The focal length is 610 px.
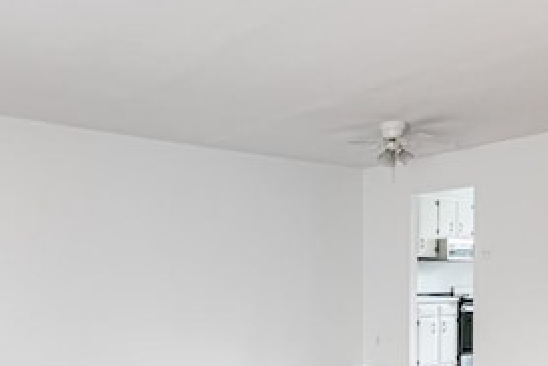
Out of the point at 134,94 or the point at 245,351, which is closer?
the point at 134,94

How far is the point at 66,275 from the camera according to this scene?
17.1 feet

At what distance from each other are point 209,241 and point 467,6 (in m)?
3.74

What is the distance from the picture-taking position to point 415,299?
275 inches

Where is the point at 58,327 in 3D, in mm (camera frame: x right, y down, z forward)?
(-1893, 1262, 5103)

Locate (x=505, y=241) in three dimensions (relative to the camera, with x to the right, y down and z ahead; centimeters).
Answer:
(223, 60, 616)

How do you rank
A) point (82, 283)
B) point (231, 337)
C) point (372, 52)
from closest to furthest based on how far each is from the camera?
point (372, 52) → point (82, 283) → point (231, 337)

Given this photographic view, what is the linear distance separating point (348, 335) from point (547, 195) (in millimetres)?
2701

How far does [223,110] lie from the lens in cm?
496

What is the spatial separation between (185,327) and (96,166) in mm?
1791

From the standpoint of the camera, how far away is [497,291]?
20.2 feet

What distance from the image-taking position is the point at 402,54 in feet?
12.4

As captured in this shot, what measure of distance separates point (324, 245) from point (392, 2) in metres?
4.39

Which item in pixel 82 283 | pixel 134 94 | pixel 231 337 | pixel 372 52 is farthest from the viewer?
pixel 231 337

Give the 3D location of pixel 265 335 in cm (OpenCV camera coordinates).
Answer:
(-11, 167, 654)

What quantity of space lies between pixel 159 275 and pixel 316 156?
2.18 metres

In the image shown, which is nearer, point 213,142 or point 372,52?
point 372,52

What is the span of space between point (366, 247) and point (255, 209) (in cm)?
168

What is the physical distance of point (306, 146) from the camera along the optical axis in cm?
631

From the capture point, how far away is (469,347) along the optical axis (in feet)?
25.7

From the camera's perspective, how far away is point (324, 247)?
23.6ft

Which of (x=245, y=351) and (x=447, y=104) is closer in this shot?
(x=447, y=104)

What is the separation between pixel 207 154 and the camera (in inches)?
251
